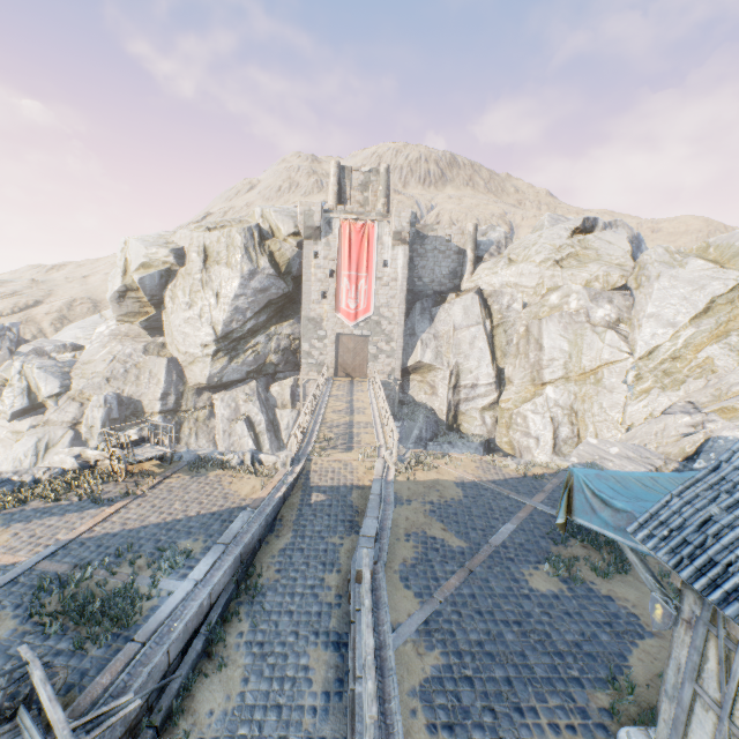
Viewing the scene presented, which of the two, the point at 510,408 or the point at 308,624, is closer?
the point at 308,624

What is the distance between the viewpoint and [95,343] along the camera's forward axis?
115ft

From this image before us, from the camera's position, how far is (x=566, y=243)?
32.1 meters

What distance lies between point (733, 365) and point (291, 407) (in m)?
30.4

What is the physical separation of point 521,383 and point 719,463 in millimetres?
24942

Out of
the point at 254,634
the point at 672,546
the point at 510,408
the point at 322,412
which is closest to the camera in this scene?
the point at 672,546

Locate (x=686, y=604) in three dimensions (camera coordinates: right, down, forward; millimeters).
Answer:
(4309, 3195, 5023)

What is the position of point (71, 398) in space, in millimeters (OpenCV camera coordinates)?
(-24815, 2448, 30719)

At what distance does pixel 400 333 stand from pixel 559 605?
1027 inches

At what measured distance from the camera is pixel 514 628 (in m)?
7.77

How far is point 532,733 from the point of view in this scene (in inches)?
230

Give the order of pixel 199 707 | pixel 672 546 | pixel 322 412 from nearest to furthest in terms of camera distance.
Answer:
pixel 672 546 → pixel 199 707 → pixel 322 412

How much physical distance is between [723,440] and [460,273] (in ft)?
78.4

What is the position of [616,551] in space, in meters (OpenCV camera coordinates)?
(6.80, 5.01, 10.19)

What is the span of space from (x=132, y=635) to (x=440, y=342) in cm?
2959

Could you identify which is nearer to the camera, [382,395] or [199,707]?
[199,707]

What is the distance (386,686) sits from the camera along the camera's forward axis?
21.1 ft

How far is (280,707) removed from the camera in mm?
7418

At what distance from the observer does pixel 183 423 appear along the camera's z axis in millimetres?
31578

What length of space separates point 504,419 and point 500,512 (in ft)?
60.4

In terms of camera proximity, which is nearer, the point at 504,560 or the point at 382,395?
the point at 504,560

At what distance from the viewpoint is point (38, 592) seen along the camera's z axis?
26.4 ft

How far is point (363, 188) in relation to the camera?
35844 millimetres
